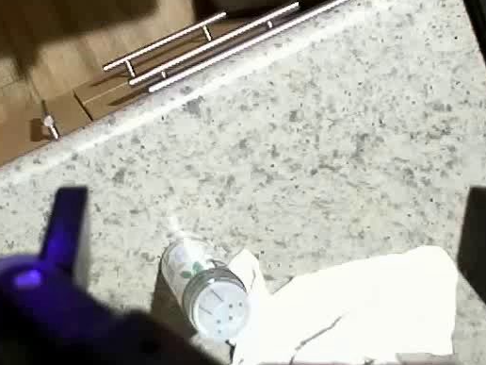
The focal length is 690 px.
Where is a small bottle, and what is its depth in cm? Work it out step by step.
Position in the image: (207, 286)
Opposite edges: (180, 305), (225, 265)
Span in the image = sqrt((225 - 180)^2 + (305 - 265)^2) = 60 px
Physical span ≈ 3.9 cm
Distance = focal length * physical span / span in the image = 690 * 3.9 / 60 = 44.9 cm
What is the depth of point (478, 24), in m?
0.563
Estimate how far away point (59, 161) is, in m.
0.525
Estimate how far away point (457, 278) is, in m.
0.606
